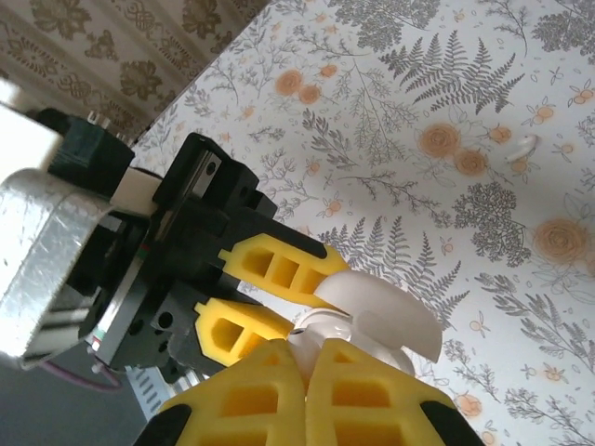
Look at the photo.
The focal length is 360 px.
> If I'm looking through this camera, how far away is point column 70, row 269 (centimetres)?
8 cm
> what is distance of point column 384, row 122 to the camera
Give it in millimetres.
413 mm
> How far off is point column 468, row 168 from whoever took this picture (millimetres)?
362 mm
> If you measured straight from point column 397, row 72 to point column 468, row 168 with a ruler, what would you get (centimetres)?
15 cm
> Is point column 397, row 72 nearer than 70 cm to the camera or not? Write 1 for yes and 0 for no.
1
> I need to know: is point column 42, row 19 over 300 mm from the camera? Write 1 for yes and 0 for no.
1
